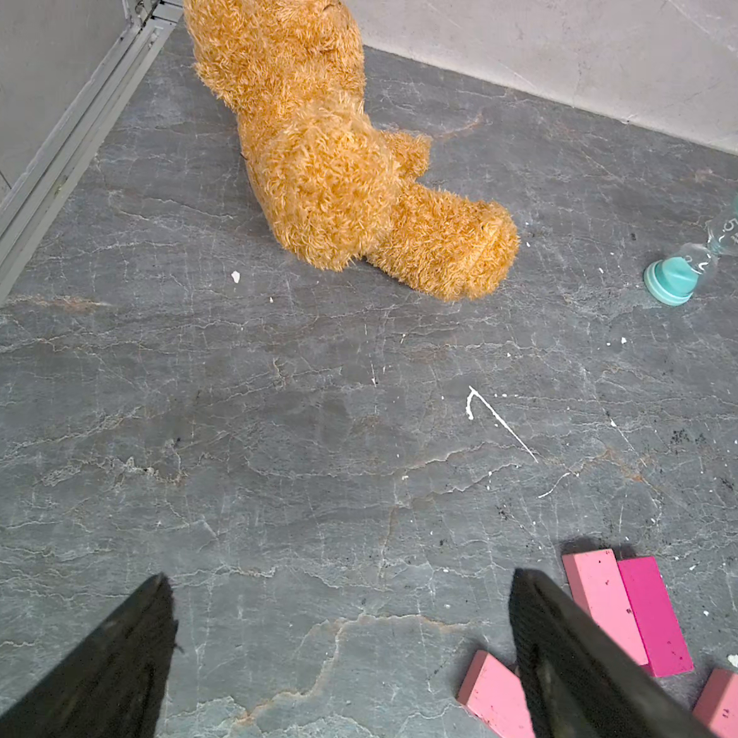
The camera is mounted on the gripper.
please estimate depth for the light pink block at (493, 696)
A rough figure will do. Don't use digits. twenty-four centimetres
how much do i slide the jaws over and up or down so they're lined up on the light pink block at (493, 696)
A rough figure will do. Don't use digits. right by eight centimetres, then down by seventeen centimetres
